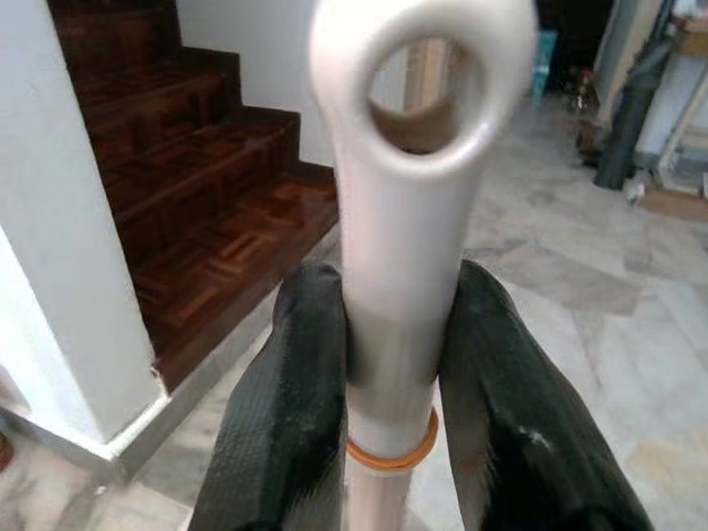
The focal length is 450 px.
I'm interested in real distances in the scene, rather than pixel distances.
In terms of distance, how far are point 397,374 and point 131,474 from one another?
93.3 centimetres

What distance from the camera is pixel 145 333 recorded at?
79.0 cm

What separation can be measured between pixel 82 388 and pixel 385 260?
79.3cm

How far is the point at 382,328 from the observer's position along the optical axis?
7.8cm

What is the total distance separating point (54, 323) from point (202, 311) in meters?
0.34

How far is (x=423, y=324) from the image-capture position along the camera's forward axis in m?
0.08

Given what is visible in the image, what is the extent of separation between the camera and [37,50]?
50.3 centimetres

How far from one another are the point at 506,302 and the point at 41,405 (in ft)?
3.11

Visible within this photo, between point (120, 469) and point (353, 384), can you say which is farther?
point (120, 469)

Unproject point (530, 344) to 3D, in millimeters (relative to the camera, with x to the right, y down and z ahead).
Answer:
(27, 13, 72)

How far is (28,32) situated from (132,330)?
0.45 metres

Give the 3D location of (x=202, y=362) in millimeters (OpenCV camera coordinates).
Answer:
(-328, 206, 955)

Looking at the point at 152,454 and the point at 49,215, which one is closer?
the point at 49,215

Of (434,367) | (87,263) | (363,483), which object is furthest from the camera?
(87,263)

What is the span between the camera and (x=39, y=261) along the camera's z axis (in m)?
0.58

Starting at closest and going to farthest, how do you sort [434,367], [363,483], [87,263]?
[434,367]
[363,483]
[87,263]

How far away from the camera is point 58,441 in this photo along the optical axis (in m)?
0.83

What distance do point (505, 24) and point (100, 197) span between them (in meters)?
0.68

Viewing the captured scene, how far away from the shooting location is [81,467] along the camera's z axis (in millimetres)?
846

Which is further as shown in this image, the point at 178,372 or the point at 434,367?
the point at 178,372

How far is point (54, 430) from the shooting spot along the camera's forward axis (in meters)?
0.81

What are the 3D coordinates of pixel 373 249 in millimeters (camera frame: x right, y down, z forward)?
(2, -2, 69)

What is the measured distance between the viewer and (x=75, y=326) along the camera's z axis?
658 mm
